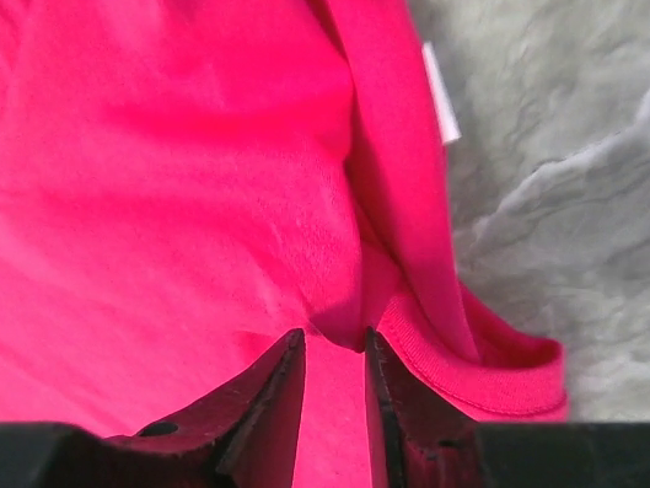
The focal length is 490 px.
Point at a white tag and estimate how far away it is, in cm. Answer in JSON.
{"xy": [447, 123], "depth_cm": 13.7}
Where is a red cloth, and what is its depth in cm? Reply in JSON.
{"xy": [197, 173], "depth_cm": 15.7}
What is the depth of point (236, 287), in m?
0.175
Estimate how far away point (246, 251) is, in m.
0.166
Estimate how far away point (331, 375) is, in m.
0.202
